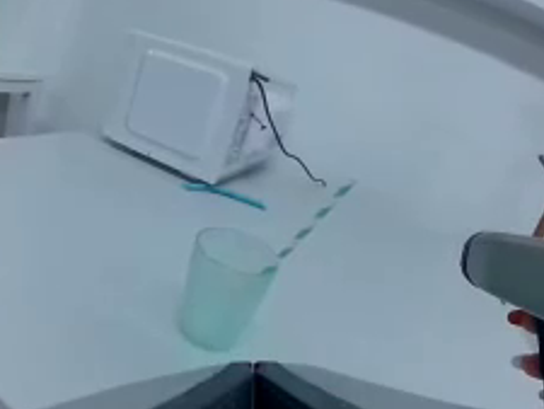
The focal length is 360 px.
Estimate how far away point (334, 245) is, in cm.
67.3
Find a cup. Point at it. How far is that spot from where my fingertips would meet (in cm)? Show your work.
Where the fingertips would meet: pixel (274, 355), depth ≈ 11.0 cm
Cup: pixel (230, 284), depth ≈ 28.7 cm
Forward = object depth - fingertip depth = 28.7 - 11.0 = 17.7 cm
Right of the fingertips ≈ -2.2 cm
Down from the fingertips ≈ 2.4 cm
Total distance = √(forward² + right² + down²) = √(17.7² + (-2.2)² + 2.4²) = 18.0 cm
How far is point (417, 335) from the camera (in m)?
0.453
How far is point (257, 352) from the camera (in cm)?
33.6
